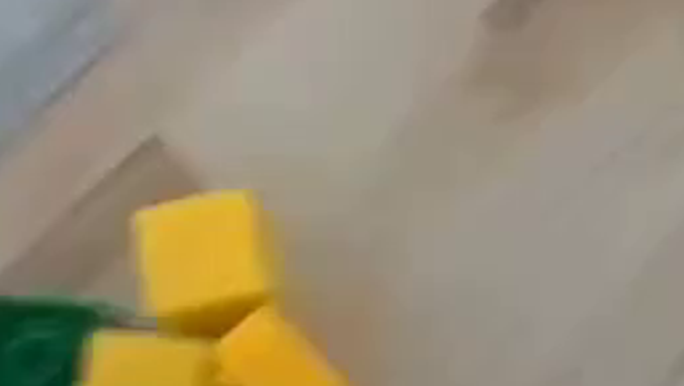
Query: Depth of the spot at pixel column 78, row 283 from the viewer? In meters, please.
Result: Depth: 0.268 meters.
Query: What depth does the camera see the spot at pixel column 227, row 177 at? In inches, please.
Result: Roughly 10.7 inches.
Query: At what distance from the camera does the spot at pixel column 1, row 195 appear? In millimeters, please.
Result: About 280 millimeters.
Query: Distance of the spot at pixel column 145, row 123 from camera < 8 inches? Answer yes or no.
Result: no
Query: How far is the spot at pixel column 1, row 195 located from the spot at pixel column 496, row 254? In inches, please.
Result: Best guess: 5.8 inches.
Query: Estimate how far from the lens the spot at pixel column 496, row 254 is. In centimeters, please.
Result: Roughly 25.3 centimeters.
